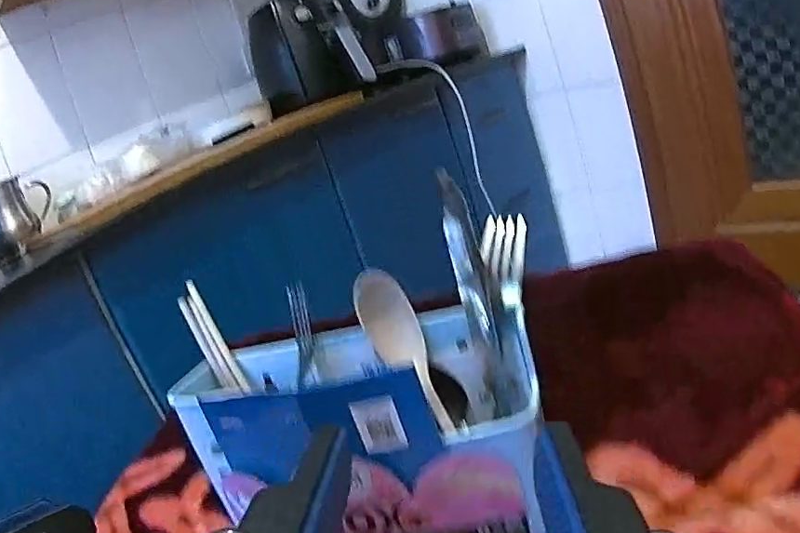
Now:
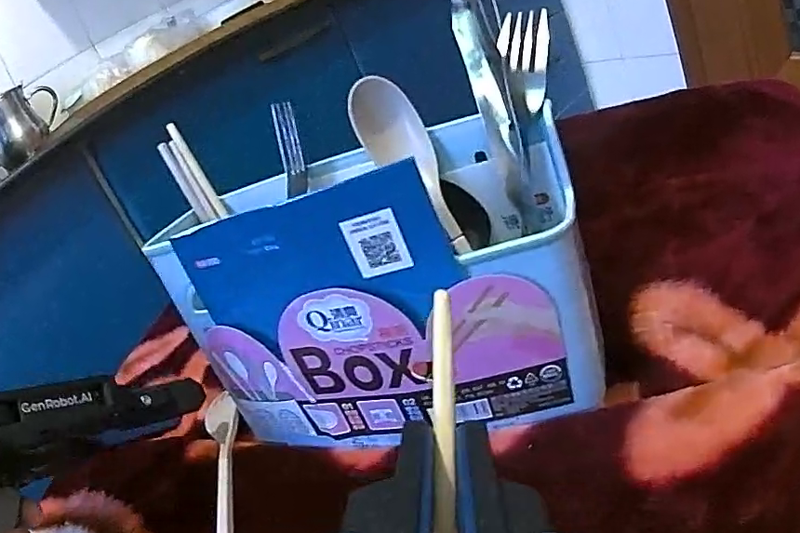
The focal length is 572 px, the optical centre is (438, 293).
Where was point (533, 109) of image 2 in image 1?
[507, 306]
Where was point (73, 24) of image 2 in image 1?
[70, 120]
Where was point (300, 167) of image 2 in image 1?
[308, 340]
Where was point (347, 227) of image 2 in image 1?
[355, 408]
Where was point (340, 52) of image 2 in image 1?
[322, 182]
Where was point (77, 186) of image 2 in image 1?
[70, 293]
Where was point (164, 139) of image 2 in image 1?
[156, 257]
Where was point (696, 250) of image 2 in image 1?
[640, 415]
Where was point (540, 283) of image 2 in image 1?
[508, 457]
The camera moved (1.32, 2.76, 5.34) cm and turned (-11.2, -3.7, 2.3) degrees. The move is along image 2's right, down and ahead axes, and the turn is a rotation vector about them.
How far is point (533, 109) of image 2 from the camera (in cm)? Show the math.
Same point in image 1: (507, 306)
Lens distortion: too large to triangulate
Estimated depth ≈ 22.3 cm
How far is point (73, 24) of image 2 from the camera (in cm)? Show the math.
Same point in image 1: (70, 120)
Lens distortion: too large to triangulate
Estimated depth ≈ 93.9 cm
